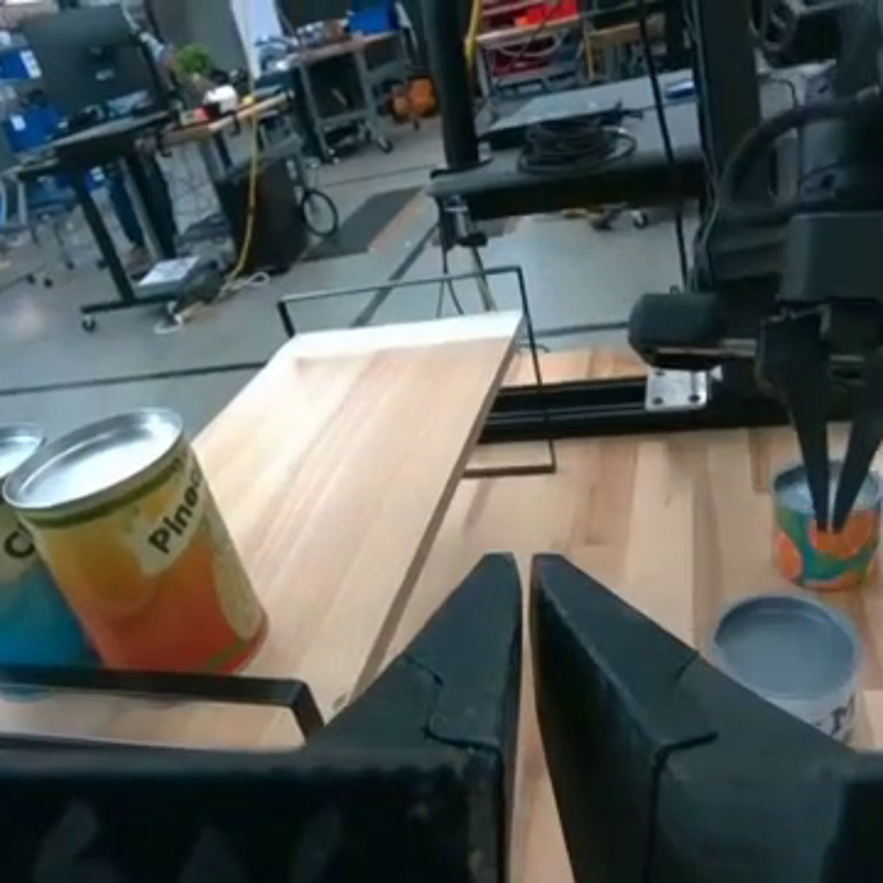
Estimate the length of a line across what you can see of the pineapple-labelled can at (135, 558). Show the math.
True size ≈ 6.2 cm
Edges: (62, 590), (222, 521)
Apparent size = √((222 - 62)² + (590 - 521)²) = 174 px
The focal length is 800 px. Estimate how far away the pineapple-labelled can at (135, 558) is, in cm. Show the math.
Depth = focal length × true size / apparent size = 800 × 6.2 / 174 = 28.5 cm
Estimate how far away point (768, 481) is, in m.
0.596
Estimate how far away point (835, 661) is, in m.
0.349
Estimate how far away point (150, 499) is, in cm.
28.1
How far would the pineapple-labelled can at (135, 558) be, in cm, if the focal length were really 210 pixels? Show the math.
Depth = focal length × true size / apparent size = 210 × 6.2 / 174 = 7.5 cm
